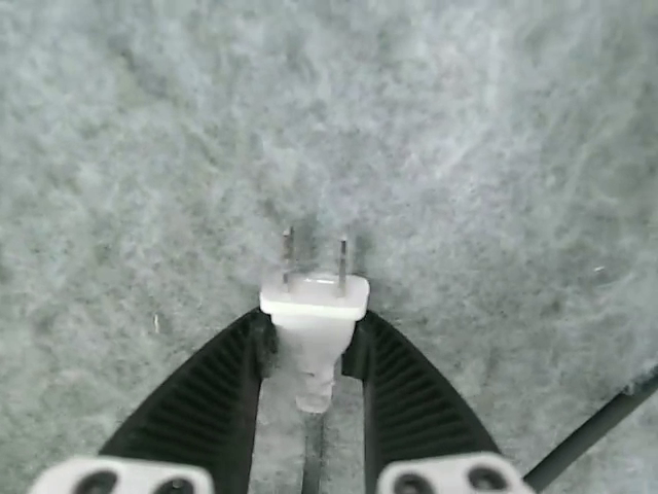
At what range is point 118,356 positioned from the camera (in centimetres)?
12.5

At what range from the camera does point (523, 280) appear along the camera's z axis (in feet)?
0.385

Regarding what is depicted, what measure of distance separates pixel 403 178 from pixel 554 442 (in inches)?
3.85

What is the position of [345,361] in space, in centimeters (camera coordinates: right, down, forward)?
(0.2, 2.9, 11.6)

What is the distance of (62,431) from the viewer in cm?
13.6

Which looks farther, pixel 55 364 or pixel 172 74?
pixel 55 364

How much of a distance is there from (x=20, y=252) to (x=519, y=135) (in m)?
0.119

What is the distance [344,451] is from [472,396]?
0.138 feet

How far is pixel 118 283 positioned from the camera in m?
0.116

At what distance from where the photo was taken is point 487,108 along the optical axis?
3.91 inches

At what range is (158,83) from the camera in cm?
9.6

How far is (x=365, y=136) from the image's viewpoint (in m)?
0.101

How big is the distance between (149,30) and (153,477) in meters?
0.081

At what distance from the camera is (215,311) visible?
12.0 cm

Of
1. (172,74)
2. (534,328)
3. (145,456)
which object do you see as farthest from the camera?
(534,328)

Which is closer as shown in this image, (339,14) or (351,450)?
(339,14)

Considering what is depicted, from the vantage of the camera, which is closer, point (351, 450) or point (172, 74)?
point (172, 74)

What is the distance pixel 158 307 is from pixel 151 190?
3.1cm

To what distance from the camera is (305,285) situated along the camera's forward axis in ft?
0.371

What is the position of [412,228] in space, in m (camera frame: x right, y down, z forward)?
(0.018, -0.004, 0.111)

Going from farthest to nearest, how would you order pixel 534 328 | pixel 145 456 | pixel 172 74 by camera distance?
pixel 534 328, pixel 172 74, pixel 145 456

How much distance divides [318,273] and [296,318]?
0.041ft

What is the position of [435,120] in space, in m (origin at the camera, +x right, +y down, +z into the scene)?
(0.021, -0.027, 0.100)
